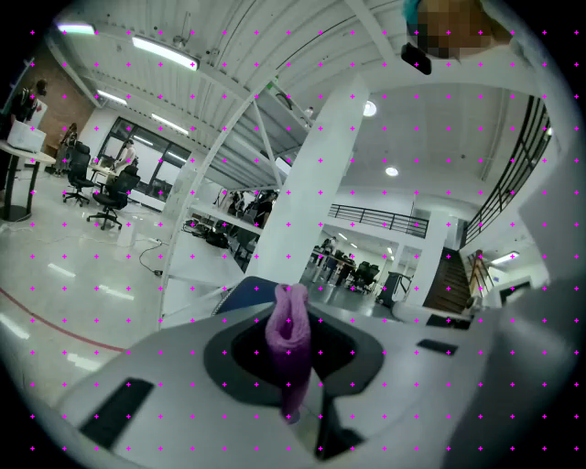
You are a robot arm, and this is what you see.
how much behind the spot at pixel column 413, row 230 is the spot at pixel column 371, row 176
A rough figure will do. Depth difference is 5ft.
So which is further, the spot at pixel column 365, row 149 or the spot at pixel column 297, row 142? Looks like the spot at pixel column 365, row 149.
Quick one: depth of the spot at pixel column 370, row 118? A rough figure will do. Roughly 10ft from the viewpoint.
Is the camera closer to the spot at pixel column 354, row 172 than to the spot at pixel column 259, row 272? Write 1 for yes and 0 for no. 0
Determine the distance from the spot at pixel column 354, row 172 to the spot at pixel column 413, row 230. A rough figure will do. About 13ft apart.
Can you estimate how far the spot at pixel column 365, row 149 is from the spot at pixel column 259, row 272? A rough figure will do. Roughly 20ft.
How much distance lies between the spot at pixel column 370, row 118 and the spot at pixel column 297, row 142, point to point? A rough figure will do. I'd say 14ft.
